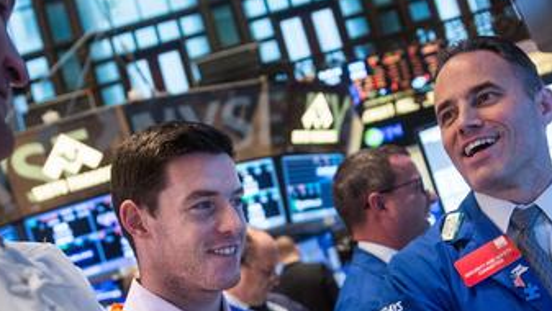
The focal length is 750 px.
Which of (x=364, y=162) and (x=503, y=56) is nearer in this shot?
(x=503, y=56)

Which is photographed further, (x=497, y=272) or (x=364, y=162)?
(x=364, y=162)

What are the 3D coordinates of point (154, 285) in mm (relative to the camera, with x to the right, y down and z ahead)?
(-319, 344, 1963)

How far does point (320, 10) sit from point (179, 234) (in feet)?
45.8

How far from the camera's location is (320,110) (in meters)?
9.08

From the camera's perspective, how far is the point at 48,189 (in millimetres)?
8033

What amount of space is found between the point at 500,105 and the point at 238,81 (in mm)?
6873

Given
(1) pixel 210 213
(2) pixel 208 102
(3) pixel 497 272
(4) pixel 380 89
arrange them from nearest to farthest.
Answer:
(3) pixel 497 272 < (1) pixel 210 213 < (2) pixel 208 102 < (4) pixel 380 89

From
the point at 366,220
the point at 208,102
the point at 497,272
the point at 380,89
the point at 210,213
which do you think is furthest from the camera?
the point at 380,89

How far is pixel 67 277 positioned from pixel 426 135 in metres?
2.88

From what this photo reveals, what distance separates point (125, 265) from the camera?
793 cm

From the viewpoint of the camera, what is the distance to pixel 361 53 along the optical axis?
15.2 metres

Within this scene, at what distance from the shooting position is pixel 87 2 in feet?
51.5

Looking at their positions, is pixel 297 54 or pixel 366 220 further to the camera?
pixel 297 54

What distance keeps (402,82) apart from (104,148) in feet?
23.4

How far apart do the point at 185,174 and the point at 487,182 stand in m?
0.79

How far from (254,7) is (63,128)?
326 inches

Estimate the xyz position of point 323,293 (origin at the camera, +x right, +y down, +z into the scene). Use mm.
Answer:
(307, 893, 4764)

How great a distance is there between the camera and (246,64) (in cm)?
873

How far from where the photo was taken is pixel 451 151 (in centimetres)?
201

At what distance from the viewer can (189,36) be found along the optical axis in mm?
15501

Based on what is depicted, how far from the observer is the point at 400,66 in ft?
45.4

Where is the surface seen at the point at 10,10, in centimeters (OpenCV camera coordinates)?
(-34, -19, 99)
